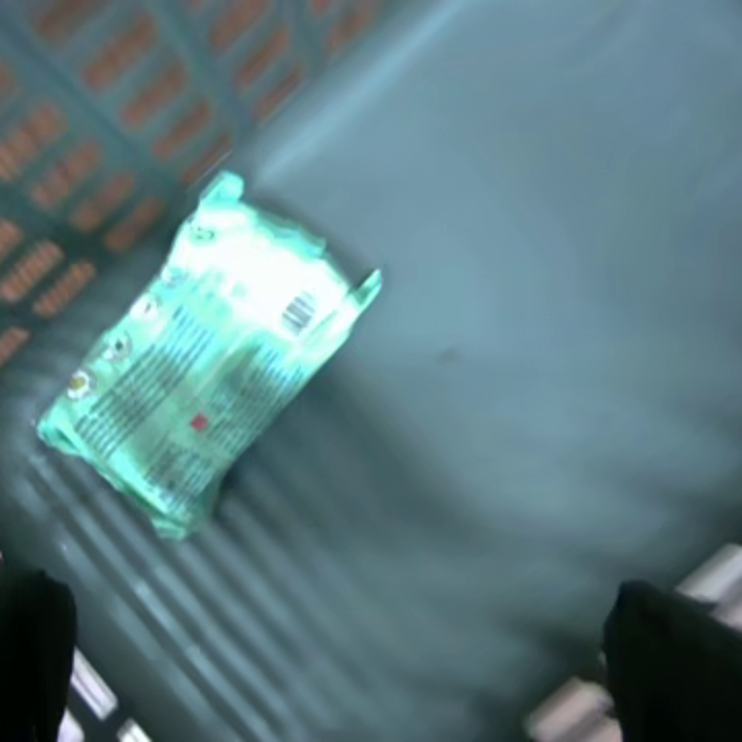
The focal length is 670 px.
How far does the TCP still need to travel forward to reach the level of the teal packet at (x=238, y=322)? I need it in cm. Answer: About 16.1 cm along the axis.
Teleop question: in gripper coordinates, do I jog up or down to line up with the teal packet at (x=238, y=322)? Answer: You'd move down.
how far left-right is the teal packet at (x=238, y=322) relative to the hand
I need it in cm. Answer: From here, 3.5 cm left.
